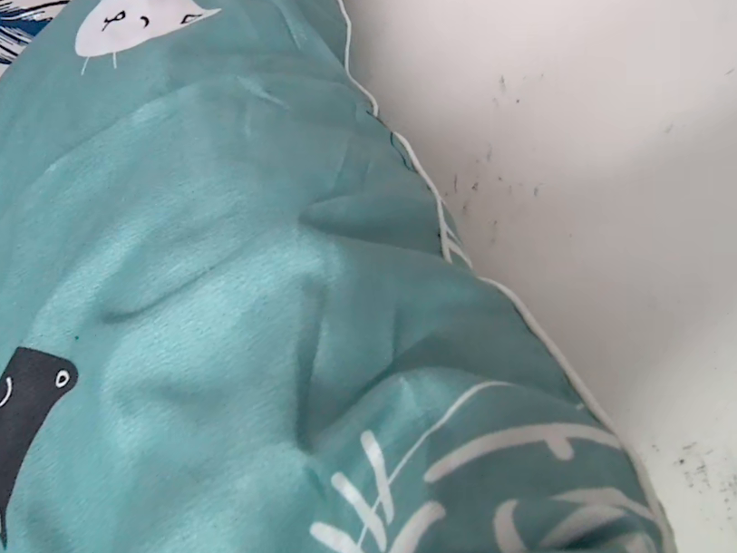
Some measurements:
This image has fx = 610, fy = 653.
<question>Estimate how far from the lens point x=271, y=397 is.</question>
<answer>about 7.2in</answer>
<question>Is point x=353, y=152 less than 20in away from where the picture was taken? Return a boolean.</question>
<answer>true</answer>
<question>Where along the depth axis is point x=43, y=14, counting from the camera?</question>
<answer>about 21.3in</answer>
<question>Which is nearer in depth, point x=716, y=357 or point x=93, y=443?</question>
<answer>point x=93, y=443</answer>
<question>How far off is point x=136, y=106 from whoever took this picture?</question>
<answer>about 11.6in</answer>
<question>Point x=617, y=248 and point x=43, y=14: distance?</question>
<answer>about 20.1in</answer>
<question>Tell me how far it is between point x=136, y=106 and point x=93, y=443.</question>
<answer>about 6.2in</answer>
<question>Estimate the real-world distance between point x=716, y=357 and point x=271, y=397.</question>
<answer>about 8.8in</answer>
